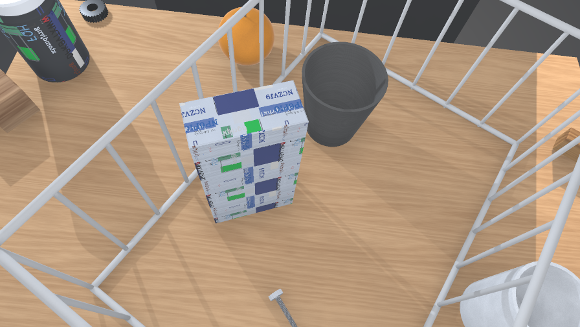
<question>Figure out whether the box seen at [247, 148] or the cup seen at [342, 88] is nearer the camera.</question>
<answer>The closer one is the box.</answer>
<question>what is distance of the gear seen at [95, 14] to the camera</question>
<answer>52.1 centimetres from the camera.</answer>
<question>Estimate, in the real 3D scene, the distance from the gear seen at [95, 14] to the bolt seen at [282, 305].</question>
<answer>That's roughly 44.1 centimetres.</answer>
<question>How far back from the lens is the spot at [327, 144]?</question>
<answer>The spot at [327, 144] sits about 46.3 centimetres away.</answer>
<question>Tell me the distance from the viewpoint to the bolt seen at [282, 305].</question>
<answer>38.0 centimetres.</answer>
